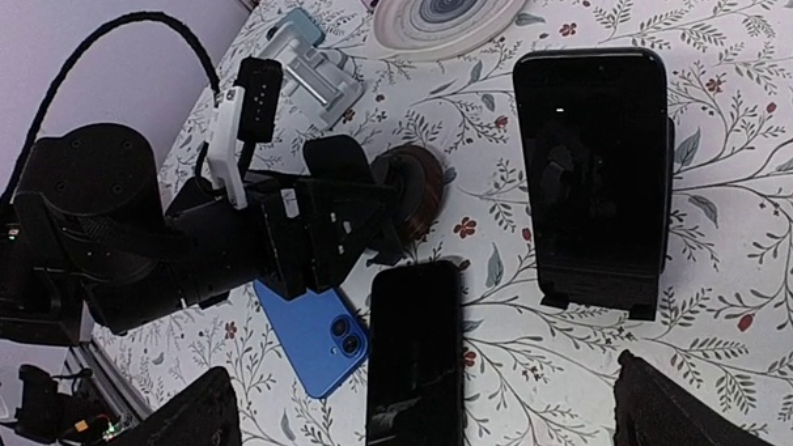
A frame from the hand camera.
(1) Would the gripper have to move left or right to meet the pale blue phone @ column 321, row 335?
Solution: The pale blue phone @ column 321, row 335? left.
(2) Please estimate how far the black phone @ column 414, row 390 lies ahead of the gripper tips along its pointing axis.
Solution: 11.9 cm forward.
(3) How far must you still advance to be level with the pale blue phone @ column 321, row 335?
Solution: 17.9 cm along the approach axis.
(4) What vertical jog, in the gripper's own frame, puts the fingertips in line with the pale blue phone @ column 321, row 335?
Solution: Move the gripper 17.4 cm down.
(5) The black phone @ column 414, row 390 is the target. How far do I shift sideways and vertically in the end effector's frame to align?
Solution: Go 0.5 cm to the left and 16.3 cm down.
